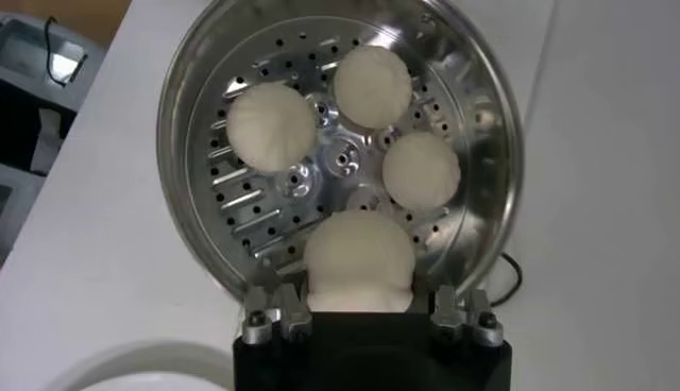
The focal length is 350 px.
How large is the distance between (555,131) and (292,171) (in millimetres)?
472

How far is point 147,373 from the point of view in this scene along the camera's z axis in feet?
1.285

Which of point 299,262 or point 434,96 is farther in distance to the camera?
point 434,96

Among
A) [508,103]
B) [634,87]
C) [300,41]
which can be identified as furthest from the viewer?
[634,87]

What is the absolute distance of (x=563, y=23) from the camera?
0.601m

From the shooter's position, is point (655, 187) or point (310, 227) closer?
point (310, 227)

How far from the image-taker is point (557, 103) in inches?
22.75

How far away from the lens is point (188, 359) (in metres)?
0.420

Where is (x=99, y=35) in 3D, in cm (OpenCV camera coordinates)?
(-78.5, -52.6, 112.0)

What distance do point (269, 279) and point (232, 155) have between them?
11.3cm

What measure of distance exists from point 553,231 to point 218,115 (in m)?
0.523

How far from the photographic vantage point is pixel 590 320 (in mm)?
558

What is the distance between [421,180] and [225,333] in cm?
30.6

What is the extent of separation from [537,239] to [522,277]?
6.6 cm

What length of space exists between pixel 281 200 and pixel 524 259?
1.350 ft

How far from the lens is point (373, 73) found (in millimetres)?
309

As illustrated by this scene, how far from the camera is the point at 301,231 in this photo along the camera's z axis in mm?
321

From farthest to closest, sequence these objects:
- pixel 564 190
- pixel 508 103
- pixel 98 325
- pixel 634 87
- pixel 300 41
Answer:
pixel 634 87 → pixel 564 190 → pixel 98 325 → pixel 300 41 → pixel 508 103

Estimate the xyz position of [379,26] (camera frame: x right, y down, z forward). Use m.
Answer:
(0.035, -0.170, 0.343)

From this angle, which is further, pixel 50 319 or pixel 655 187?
pixel 655 187

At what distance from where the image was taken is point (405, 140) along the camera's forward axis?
1.081 feet

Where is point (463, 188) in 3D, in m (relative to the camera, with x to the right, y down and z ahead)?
(0.122, -0.011, 0.358)

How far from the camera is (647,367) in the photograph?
0.576 m
